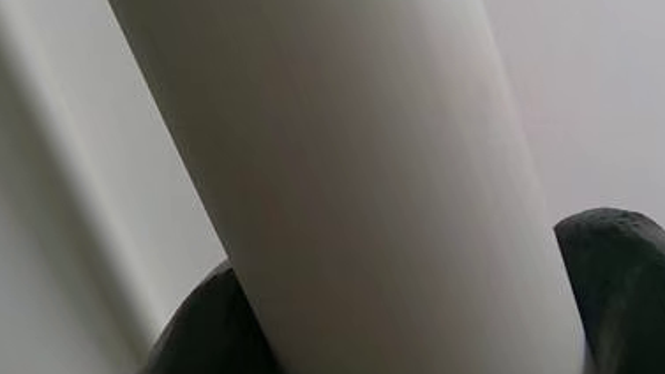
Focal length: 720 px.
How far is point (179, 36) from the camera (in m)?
0.061
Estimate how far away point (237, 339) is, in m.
0.068
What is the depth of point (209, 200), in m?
0.067
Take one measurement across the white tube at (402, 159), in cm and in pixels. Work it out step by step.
Actual size: about 3.0 cm
Endpoints: (224, 242), (512, 109)
Size in the image = sqrt((512 - 224)^2 + (242 - 109)^2) = 317 px
